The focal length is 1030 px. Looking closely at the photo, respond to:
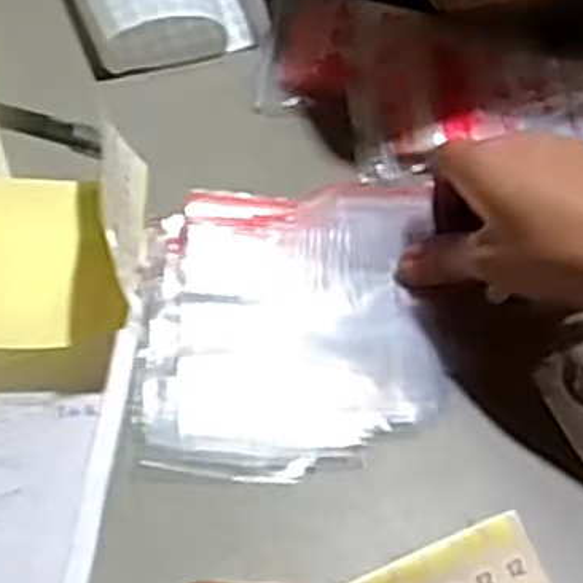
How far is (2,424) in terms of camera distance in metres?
0.42

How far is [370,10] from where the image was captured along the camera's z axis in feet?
2.00

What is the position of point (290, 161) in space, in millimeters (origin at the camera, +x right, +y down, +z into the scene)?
(0, -69, 540)

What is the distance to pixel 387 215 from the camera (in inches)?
20.01

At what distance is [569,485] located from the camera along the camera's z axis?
1.417 feet

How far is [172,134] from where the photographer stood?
547 mm

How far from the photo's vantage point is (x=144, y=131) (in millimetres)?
546

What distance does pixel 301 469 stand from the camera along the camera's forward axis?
1.412ft

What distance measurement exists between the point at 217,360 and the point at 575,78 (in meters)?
0.28

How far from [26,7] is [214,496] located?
13.30 inches

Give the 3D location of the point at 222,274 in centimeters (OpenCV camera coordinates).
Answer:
(-3.2, -0.9, 47.5)

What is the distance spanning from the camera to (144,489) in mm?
416

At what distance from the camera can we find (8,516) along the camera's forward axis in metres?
0.40

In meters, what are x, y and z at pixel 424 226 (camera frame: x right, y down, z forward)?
(0.065, -0.032, 0.507)

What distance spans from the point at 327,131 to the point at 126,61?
127mm

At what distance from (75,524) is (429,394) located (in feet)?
0.51

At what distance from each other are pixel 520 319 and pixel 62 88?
272 mm
